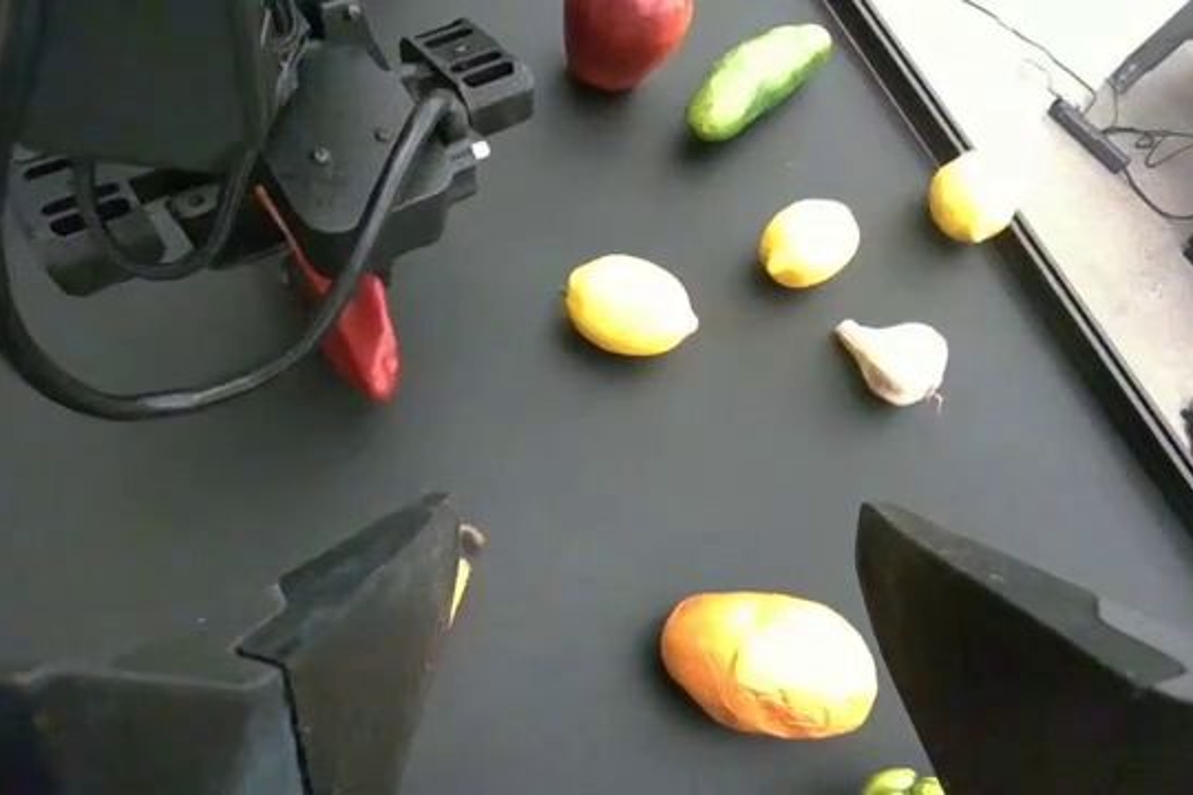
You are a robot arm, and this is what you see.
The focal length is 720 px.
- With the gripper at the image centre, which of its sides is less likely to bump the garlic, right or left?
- left
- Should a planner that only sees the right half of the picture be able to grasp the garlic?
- yes
